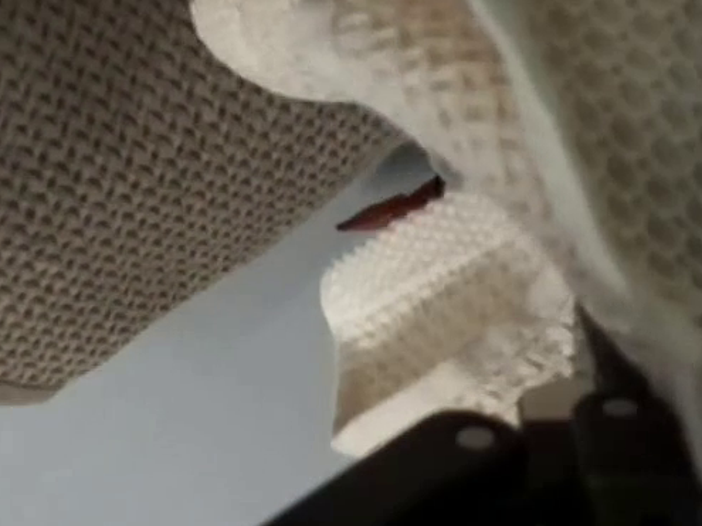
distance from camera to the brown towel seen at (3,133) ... 21.8cm
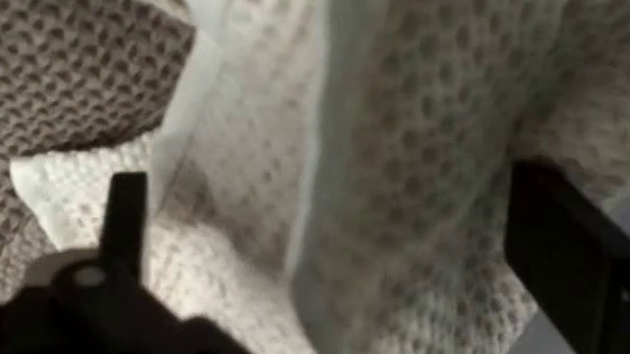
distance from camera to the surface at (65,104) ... 17.2cm
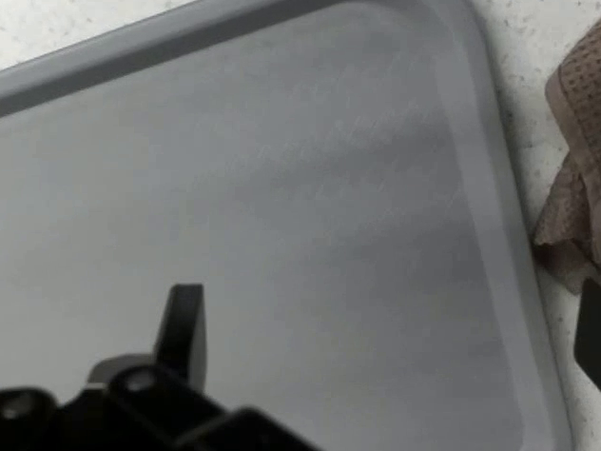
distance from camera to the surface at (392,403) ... 36.9cm
